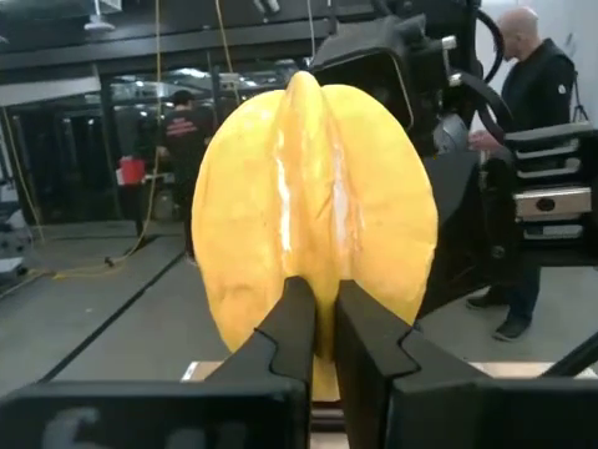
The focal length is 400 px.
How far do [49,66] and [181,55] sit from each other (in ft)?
5.337

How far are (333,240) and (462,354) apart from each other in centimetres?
230.4

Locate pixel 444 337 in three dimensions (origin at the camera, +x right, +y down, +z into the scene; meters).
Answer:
(0.820, 0.639, 2.301)

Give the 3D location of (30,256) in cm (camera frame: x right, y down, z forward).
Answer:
(-293.1, 34.6, 427.6)

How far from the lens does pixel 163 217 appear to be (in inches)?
181.62

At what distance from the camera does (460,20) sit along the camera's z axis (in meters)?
0.222

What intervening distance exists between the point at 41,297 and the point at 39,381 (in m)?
1.377

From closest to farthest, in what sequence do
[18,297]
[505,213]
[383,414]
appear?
[383,414] → [505,213] → [18,297]

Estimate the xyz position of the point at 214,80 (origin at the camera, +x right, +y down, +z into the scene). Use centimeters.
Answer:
(-94.5, -161.0, 449.7)

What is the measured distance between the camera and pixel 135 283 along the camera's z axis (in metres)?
3.444

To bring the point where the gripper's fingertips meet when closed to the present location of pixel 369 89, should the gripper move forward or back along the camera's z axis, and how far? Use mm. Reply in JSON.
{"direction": "forward", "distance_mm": 76}

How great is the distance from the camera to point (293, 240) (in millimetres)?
105

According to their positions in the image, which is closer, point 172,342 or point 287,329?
point 287,329

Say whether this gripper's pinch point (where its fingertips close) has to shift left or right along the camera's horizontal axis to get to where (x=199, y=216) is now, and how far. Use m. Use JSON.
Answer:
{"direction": "left", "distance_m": 0.037}

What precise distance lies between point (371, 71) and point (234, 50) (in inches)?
187.36

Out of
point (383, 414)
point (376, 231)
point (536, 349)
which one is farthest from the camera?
point (536, 349)

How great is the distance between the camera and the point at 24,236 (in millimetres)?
4555

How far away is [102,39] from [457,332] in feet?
15.540

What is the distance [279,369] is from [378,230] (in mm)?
60

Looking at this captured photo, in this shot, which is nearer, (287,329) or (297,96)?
(287,329)

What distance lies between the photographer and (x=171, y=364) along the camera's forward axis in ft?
7.427

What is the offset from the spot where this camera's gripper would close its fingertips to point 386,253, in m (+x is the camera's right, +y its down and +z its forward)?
(0.017, -0.012, 0.000)

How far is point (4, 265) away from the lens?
3.593 metres

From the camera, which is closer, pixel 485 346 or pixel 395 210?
pixel 395 210

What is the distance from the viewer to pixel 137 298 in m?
3.160

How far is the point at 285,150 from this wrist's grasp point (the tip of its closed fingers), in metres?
0.042

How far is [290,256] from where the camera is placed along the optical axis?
0.104 m
